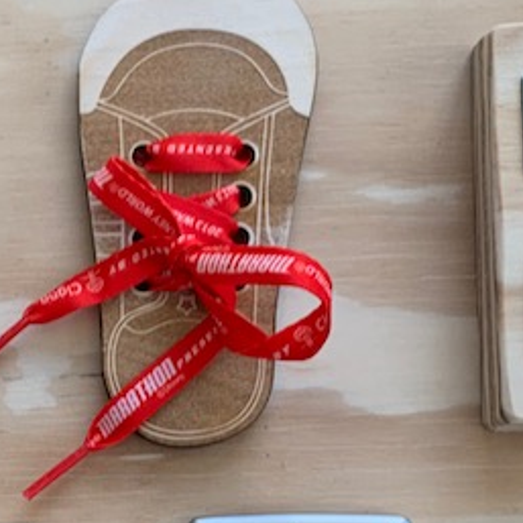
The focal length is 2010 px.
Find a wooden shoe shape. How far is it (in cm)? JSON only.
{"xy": [182, 94], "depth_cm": 52.0}
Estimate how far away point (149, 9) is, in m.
0.525
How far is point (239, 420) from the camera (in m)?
0.517
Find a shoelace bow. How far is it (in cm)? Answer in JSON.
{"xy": [178, 265], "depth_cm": 50.9}
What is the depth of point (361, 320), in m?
0.526
